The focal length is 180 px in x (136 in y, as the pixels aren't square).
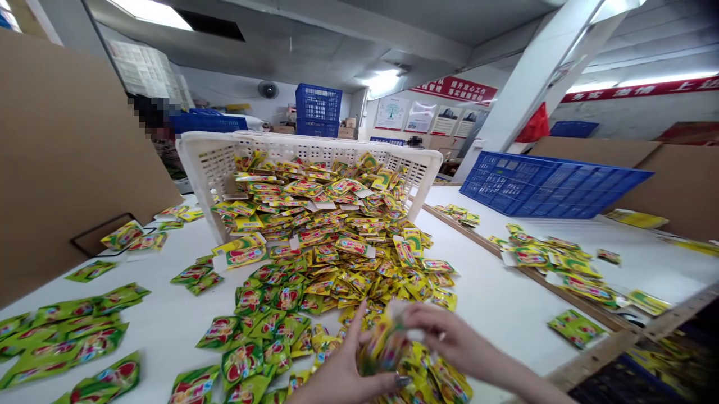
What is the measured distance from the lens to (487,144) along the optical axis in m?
1.812

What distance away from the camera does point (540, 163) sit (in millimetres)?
909

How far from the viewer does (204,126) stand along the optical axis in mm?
1959

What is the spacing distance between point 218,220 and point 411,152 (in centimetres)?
57.4

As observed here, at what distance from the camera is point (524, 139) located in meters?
1.604

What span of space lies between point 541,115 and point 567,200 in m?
0.977

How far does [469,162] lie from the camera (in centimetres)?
197.6

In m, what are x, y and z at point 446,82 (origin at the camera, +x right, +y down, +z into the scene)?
(2.315, -3.828, 4.257)

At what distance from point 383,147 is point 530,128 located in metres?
1.907

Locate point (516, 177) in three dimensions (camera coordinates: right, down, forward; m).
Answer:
(0.982, -0.189, 1.045)

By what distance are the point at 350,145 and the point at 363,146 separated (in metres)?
0.031

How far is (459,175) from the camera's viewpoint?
2.051m

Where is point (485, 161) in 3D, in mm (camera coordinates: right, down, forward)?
(940, -378, 1234)

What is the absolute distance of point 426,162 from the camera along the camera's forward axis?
1.791 ft

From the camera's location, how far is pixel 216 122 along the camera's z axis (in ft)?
6.310

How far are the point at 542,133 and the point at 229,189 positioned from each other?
231.0cm

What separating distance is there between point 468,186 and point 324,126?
2.052 m

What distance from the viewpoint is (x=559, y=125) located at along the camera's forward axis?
4.419 metres
